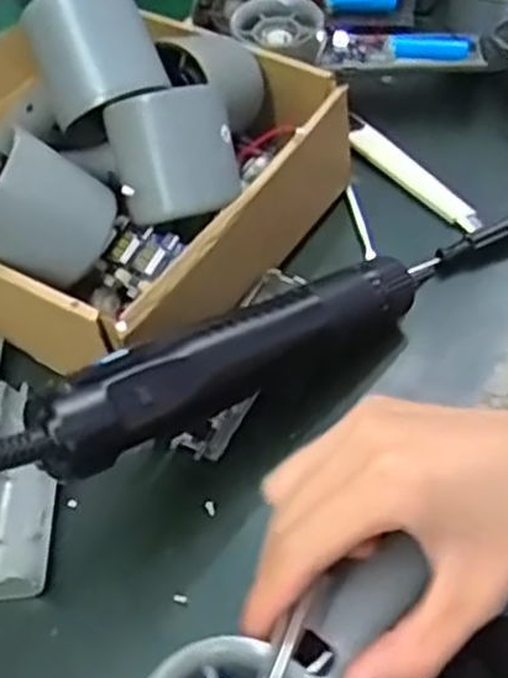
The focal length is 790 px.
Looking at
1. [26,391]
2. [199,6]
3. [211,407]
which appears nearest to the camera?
[211,407]

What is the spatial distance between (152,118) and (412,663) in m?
0.245

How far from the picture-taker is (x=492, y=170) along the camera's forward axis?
0.504 meters

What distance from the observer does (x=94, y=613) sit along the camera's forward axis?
1.087ft

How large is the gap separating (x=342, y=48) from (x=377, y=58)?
0.076ft

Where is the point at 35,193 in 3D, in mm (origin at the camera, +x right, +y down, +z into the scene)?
(-94, -63, 346)

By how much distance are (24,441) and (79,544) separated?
0.093 meters

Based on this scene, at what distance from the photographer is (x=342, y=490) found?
265 millimetres

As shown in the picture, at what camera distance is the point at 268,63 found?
17.04 inches

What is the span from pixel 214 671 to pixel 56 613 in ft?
0.313

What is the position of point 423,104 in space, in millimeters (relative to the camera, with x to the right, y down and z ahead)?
(108, -150, 505)

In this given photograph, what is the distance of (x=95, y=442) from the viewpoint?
281 mm

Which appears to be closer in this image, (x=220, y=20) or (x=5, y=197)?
(x=5, y=197)

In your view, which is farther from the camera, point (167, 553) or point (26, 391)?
point (26, 391)

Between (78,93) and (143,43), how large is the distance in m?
0.041

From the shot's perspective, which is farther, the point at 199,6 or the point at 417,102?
the point at 199,6

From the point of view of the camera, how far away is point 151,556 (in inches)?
13.47

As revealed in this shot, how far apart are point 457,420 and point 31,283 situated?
0.608ft

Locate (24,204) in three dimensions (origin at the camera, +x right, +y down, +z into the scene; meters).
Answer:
(-0.099, -0.058, 0.346)

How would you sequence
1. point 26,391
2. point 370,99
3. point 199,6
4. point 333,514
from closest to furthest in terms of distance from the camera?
point 333,514 < point 26,391 < point 370,99 < point 199,6

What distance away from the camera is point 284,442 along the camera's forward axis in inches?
14.58

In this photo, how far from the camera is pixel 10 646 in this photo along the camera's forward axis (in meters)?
0.324

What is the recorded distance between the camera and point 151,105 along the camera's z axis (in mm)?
352
